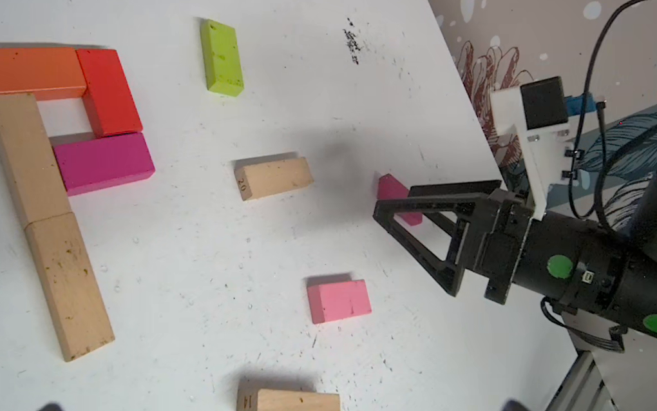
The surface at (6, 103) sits 9 inches from the camera.
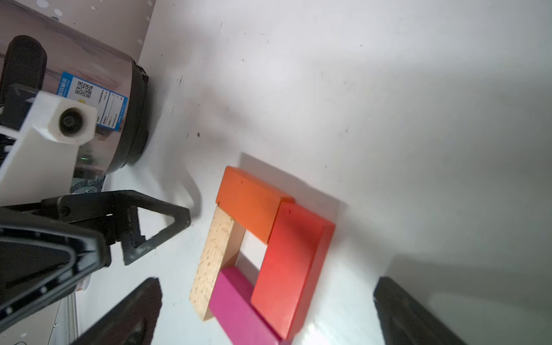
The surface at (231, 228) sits 6 inches from the camera.
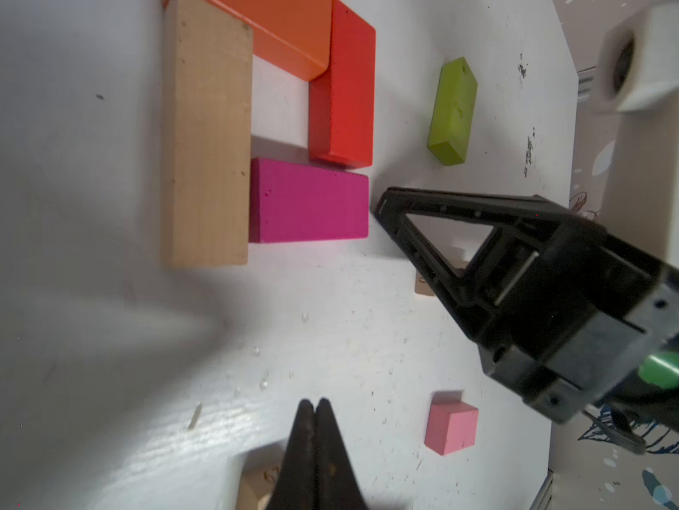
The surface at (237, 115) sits 4 inches from the camera.
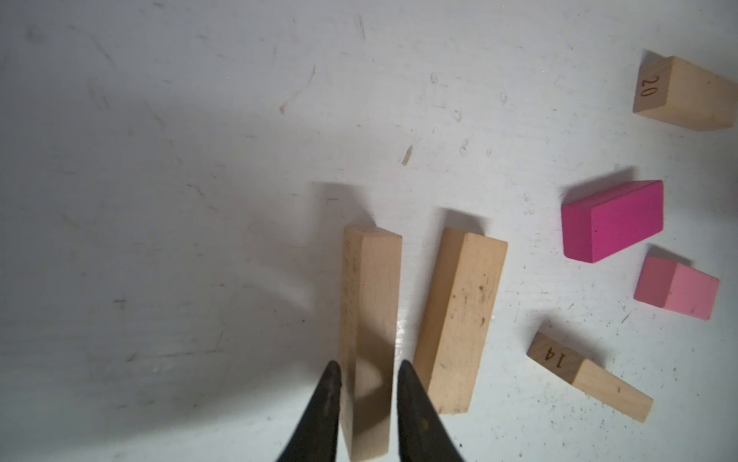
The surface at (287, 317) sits 4 inches from the camera.
